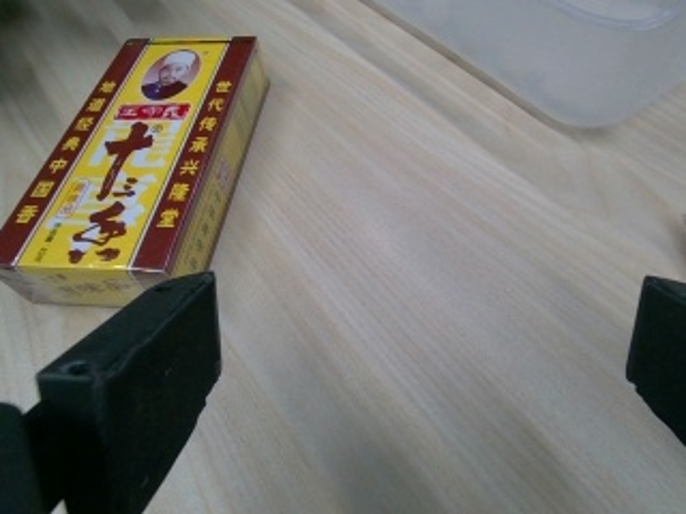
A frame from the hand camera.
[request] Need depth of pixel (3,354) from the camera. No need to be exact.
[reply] 155 millimeters.
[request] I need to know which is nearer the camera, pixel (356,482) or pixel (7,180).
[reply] Pixel (356,482).
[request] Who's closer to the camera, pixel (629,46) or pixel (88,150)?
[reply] Pixel (629,46).
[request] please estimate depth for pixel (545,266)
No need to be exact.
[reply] 150 millimeters.
